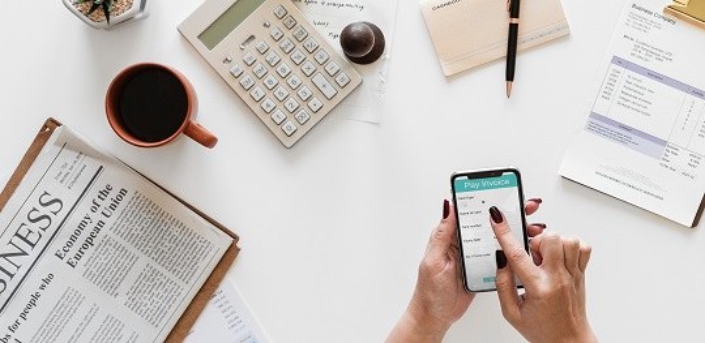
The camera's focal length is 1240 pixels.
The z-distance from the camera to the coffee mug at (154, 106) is 136 cm.
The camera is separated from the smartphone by 131 cm.
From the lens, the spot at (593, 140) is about 137 cm away.
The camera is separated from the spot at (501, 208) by 131 cm.
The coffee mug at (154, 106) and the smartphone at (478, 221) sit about 37 cm from each other.
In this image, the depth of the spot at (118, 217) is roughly 141 cm.
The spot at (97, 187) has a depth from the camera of 140 cm.
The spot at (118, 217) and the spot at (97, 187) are 4 cm apart.
